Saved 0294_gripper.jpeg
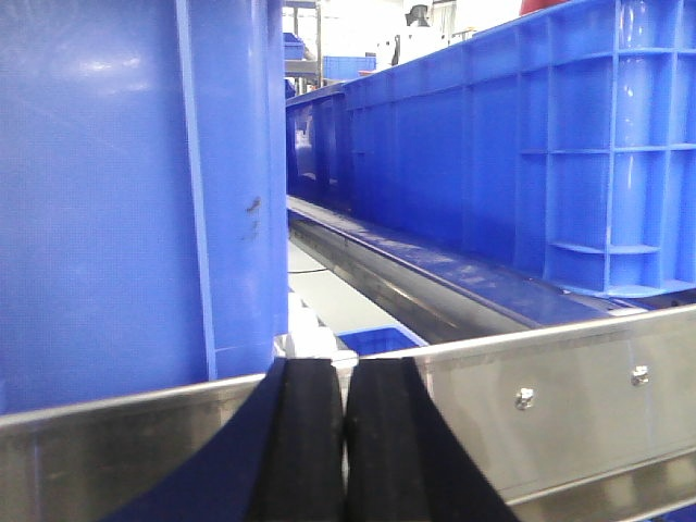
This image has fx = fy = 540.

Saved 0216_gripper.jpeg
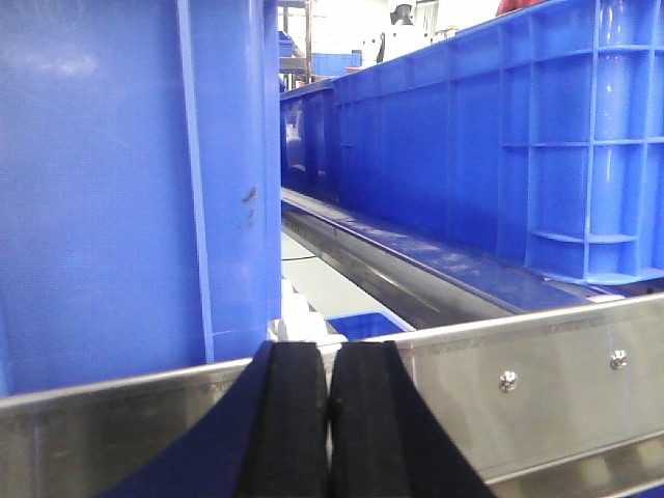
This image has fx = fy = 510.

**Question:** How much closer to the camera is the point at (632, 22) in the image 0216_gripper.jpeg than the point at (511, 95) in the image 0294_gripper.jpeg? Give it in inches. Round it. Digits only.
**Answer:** 3

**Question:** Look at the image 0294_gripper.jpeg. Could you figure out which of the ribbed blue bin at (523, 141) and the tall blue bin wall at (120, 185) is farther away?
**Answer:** ribbed blue bin

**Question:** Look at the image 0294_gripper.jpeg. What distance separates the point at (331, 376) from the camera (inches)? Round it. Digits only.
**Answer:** 4

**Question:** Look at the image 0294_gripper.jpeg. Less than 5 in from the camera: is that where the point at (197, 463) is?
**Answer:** Yes

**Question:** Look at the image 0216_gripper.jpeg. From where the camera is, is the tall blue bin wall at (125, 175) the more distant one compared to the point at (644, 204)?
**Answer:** No

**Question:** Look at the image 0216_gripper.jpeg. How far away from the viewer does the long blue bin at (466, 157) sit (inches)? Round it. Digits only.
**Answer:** 15

